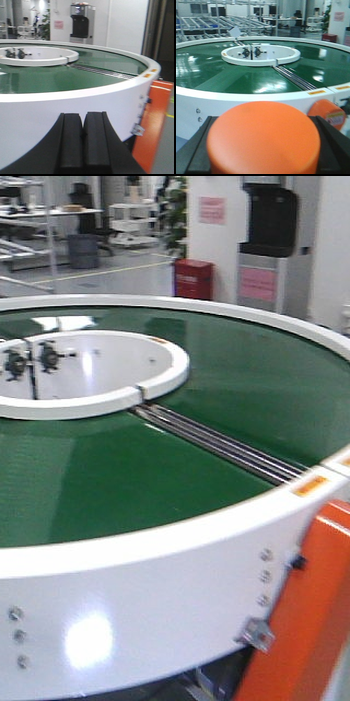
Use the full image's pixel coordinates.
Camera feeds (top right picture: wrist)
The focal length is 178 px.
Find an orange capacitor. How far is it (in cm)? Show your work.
Position in the image: (263, 136)
Opposite edges: (207, 137), (319, 137)
Size in pixels = 319 - 207 = 112 px
Real size ~ 5.3 cm
Distance from the camera = focal length * real size / size in pixels = 178 * 5.3 / 112 = 8.4 cm
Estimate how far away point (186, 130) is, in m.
0.778
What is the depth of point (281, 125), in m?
0.088
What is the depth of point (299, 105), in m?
0.717
